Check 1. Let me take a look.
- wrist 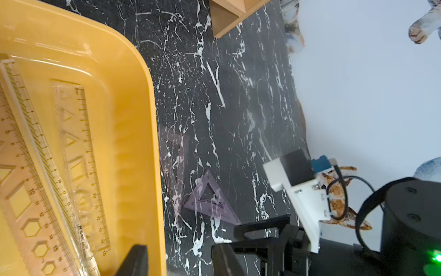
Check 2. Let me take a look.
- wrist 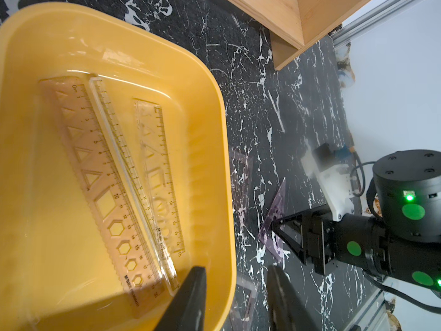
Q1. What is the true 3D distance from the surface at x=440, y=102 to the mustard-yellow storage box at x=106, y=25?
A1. The distance is about 27.8 in.

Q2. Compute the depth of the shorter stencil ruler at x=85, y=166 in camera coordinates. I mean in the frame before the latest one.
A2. It's roughly 8.1 in from the lens.

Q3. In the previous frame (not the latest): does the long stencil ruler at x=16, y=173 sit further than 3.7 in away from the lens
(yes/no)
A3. yes

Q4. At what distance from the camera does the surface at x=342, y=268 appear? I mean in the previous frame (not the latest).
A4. It's about 9.9 in away.

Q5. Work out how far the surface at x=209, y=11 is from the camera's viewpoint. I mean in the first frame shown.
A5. That's 16.3 in.

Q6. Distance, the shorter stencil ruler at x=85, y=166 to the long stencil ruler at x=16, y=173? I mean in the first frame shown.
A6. Close to 2.1 in.

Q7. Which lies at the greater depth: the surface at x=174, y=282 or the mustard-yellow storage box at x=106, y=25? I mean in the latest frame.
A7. I'd go with the surface at x=174, y=282.

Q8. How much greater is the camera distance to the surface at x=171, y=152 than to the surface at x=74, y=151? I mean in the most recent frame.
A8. Roughly 2.1 in farther from the camera.

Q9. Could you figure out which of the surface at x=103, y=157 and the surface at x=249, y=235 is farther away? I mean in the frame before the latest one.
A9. The surface at x=249, y=235 is the farther one.

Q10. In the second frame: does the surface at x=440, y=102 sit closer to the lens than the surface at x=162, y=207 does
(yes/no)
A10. no

